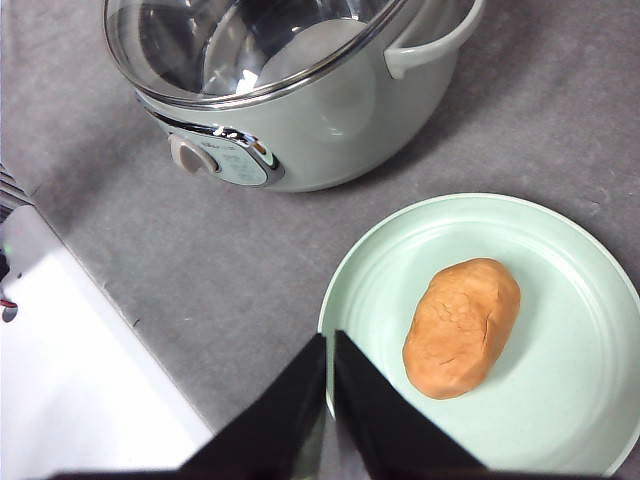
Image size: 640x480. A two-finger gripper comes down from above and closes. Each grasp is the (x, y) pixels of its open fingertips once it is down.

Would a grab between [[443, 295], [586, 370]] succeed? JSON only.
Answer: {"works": false, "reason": "finger_hits_object"}

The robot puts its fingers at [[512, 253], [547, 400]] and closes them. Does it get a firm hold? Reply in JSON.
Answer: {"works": false, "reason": "slips"}

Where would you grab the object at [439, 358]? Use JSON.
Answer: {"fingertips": [[406, 301], [520, 360]]}

